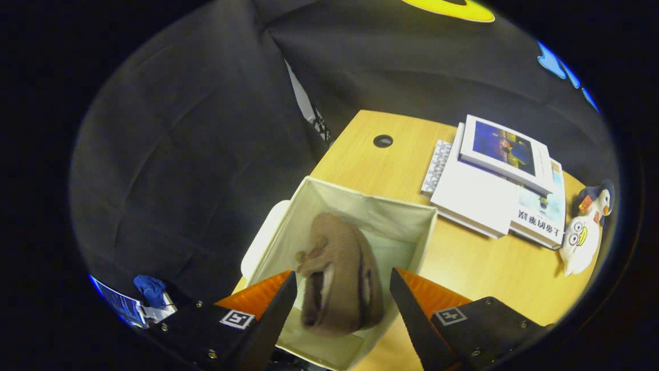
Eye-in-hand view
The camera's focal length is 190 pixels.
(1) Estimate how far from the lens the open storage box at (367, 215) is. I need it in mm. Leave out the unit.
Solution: 286
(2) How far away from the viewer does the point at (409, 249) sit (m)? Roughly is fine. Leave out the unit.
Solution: 0.32
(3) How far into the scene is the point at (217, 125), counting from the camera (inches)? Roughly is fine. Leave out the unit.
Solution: 24
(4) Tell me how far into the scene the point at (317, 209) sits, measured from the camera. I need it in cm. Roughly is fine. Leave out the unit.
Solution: 32
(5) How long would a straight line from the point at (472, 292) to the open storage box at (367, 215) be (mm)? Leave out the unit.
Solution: 281
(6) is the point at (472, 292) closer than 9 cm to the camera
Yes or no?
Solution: no
